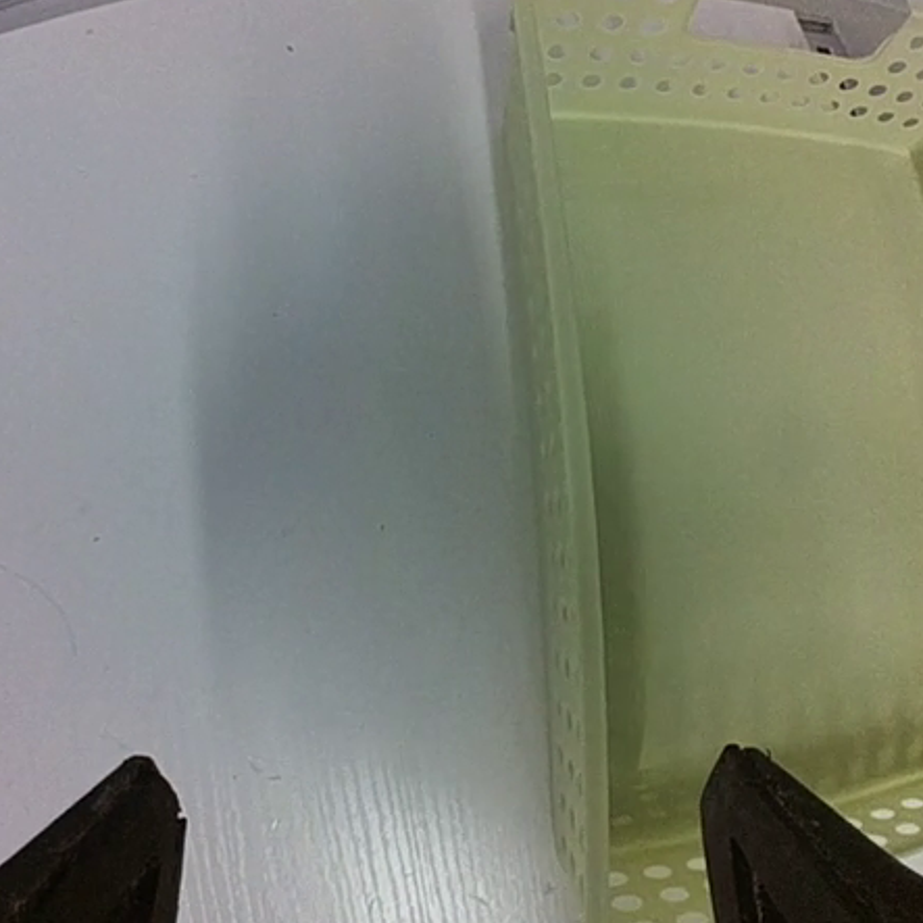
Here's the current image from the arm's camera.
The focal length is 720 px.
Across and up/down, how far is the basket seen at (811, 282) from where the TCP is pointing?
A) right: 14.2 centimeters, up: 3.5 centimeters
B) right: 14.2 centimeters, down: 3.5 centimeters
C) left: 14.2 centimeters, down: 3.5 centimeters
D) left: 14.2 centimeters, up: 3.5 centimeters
A
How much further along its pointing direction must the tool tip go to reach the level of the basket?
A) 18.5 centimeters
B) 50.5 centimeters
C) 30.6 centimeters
A
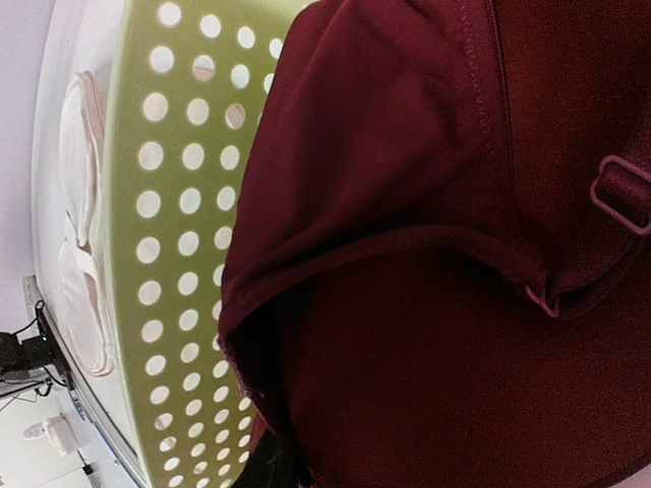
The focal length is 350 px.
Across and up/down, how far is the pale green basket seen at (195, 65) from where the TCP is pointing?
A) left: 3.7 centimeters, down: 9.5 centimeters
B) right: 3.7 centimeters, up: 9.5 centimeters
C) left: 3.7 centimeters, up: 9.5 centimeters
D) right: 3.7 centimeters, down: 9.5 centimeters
C
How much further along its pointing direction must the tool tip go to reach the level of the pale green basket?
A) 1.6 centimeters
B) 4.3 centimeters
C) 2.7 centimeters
B
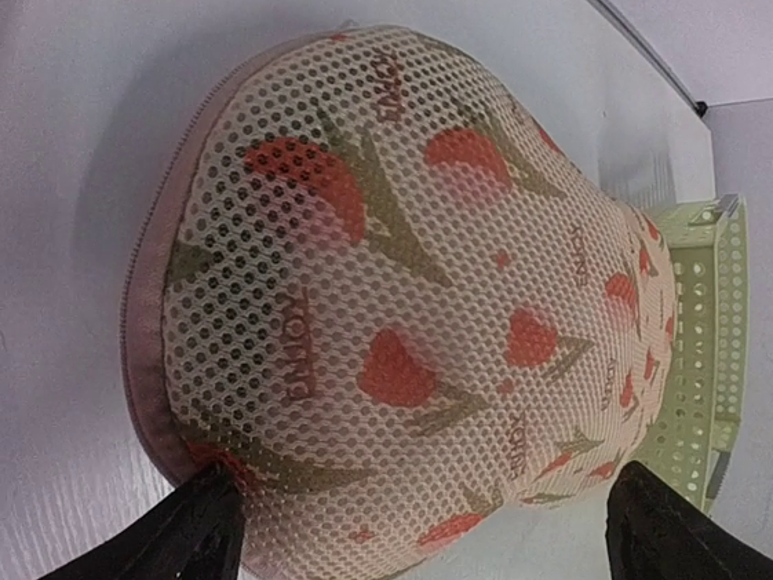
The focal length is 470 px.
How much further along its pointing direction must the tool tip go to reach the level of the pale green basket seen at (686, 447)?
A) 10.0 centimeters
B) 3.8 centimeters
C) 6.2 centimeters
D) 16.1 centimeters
D
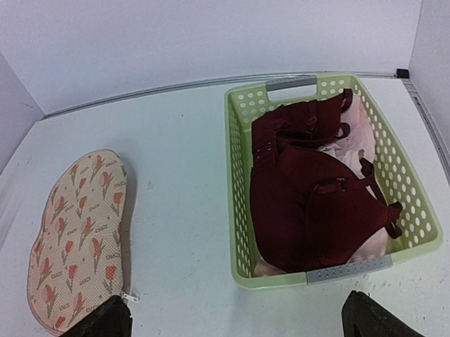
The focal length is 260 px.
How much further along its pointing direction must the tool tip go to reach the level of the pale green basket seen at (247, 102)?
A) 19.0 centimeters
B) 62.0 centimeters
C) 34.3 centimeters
C
